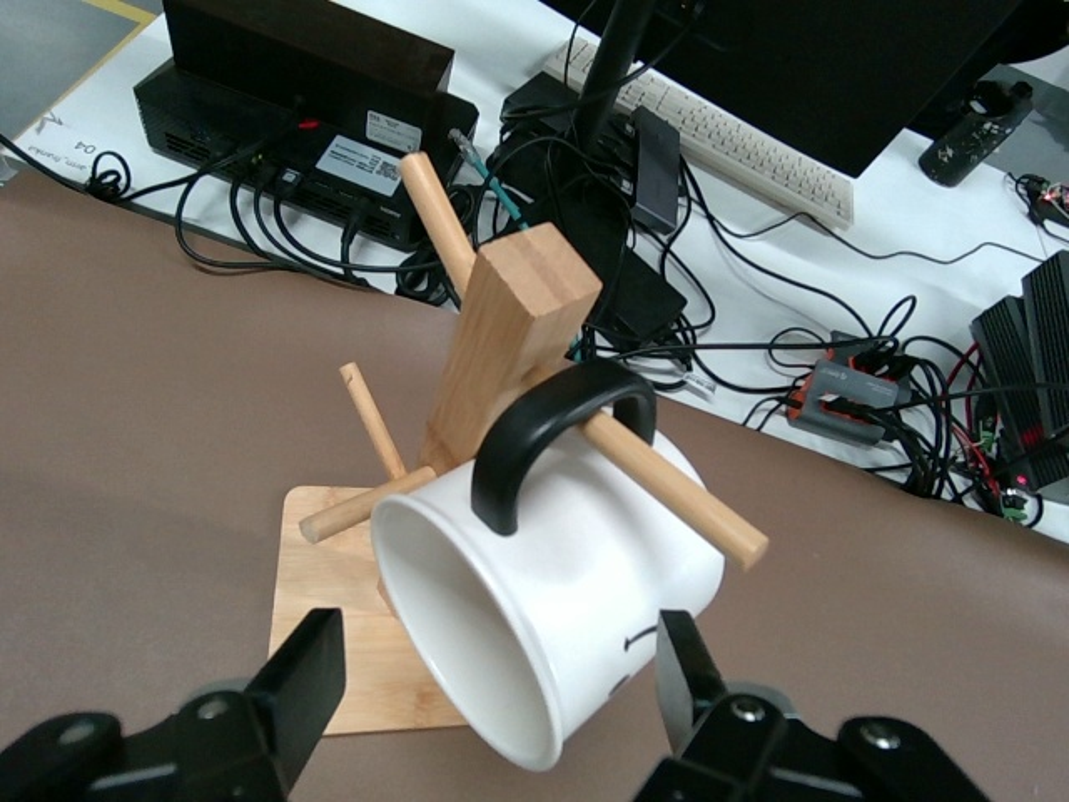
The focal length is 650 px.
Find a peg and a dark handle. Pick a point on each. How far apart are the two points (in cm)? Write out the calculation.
Peg: pixel (670, 483), depth ~ 16.3 cm
Dark handle: pixel (550, 426), depth ~ 16.7 cm
Offset in the image plane ~ 3.3 cm
Depth offset = 16.7 - 16.3 = 0.4 cm
Straight-line distance = sqrt(offset in the image plane**2 + depth offset**2) = sqrt(3.3**2 + 0.4**2) = 3.3 cm
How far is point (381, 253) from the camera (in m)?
0.601
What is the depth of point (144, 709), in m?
0.376
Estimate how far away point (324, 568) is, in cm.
43.5
